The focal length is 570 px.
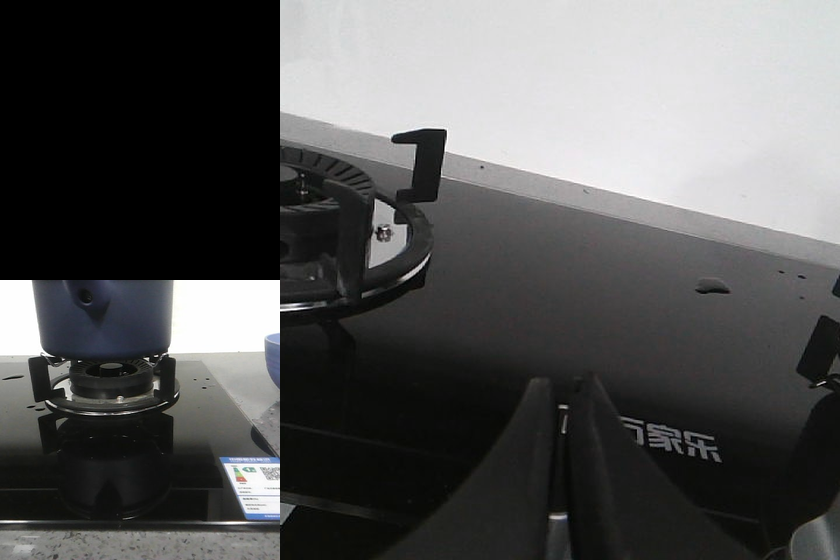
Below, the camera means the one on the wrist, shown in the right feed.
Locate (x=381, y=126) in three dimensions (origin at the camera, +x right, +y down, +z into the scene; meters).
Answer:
(-0.170, -0.146, 0.546)

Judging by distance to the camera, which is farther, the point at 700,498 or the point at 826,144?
the point at 826,144

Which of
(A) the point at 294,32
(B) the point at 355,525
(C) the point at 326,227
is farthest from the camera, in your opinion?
(A) the point at 294,32

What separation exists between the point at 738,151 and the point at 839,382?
0.288 meters

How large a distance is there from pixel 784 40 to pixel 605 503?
0.530 meters

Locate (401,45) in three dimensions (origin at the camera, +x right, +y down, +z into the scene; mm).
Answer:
(-143, -211, 512)

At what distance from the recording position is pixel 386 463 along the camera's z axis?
0.204 meters

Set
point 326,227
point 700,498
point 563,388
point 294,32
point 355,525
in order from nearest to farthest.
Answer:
point 355,525
point 700,498
point 563,388
point 326,227
point 294,32

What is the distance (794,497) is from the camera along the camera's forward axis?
23.2cm

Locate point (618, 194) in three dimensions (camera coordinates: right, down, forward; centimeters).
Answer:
(5.7, -8.5, 56.3)

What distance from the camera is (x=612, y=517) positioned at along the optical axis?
0.204 ft

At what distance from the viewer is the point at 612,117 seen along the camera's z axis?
535 mm

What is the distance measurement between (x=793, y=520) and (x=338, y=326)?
0.207 metres

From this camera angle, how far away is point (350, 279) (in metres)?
0.265

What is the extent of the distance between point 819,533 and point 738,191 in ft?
1.387

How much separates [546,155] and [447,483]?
1.315ft

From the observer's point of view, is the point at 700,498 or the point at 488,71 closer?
the point at 700,498

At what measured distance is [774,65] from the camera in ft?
1.668

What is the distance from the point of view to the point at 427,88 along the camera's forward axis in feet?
1.734

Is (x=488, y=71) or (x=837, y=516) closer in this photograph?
(x=837, y=516)

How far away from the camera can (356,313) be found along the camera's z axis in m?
0.280

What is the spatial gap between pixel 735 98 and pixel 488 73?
0.228m

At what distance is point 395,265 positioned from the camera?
31.2 cm
